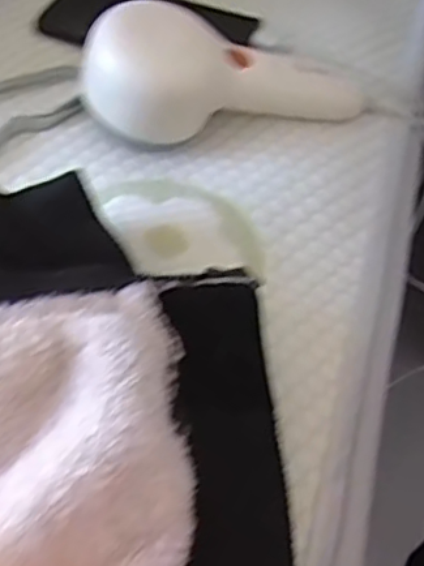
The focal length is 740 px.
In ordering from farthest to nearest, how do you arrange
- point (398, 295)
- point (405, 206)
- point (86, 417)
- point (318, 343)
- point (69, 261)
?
point (405, 206) > point (398, 295) > point (318, 343) > point (69, 261) > point (86, 417)

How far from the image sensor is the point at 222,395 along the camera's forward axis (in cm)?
30.6

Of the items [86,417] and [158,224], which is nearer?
[86,417]

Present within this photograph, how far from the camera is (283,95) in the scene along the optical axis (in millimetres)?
447

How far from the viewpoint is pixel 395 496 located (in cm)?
78.3

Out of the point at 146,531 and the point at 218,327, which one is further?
the point at 218,327

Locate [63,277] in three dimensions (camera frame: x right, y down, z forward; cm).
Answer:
(-6.2, -0.2, 30.1)

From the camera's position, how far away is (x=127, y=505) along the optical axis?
0.862 ft

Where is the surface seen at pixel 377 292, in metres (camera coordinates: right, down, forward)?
(0.088, 0.005, 0.399)

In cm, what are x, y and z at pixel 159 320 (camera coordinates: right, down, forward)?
(-2.2, 1.6, 30.7)

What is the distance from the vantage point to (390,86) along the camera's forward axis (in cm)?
49.1

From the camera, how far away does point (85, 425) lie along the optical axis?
0.843 ft

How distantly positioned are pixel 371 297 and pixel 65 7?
0.970 feet

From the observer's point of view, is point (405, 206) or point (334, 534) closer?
point (334, 534)

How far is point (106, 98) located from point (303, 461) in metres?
0.226

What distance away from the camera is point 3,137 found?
0.433m

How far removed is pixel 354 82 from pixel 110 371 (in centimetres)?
28.9

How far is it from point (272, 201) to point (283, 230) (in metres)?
0.020

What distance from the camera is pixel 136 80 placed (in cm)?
39.9

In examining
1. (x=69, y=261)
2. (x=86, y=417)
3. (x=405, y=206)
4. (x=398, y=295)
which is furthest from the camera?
(x=405, y=206)

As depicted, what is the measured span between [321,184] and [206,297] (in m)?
0.140

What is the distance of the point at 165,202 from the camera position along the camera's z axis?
1.344 feet

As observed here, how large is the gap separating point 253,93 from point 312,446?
0.214 m
